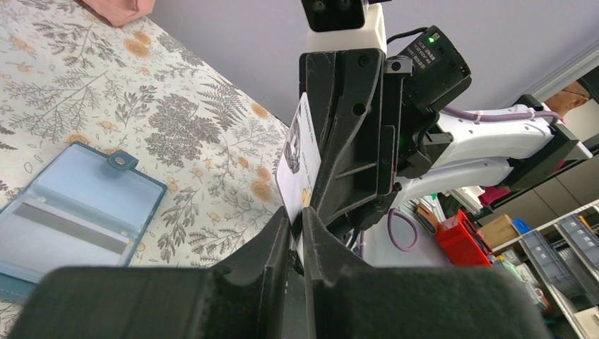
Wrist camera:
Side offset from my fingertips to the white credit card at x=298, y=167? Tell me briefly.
That's 0.001 m right.
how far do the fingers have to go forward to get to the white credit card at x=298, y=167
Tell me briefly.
Approximately 0.014 m.
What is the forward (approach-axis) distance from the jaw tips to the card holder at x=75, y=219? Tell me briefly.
Still 0.056 m.
